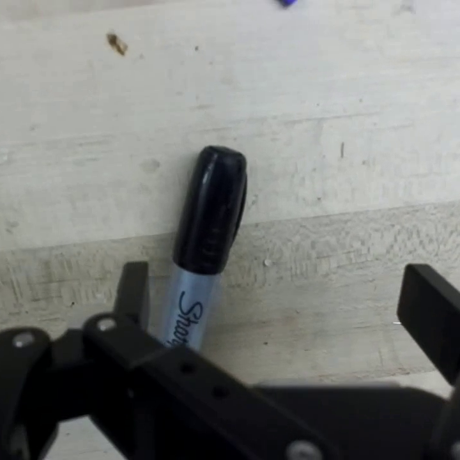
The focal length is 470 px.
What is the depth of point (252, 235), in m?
0.210
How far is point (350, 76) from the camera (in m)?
0.187
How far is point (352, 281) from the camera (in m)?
0.221
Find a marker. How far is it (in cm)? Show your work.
Position in the image: (214, 199)
Edges: (175, 241), (228, 254)
Apparent span = √((228 − 175)² + (254 − 241)²) = 55 px
Physical span ≈ 2.2 cm
Distance from the camera = focal length × physical span / apparent span = 470 × 2.2 / 55 = 18.8 cm
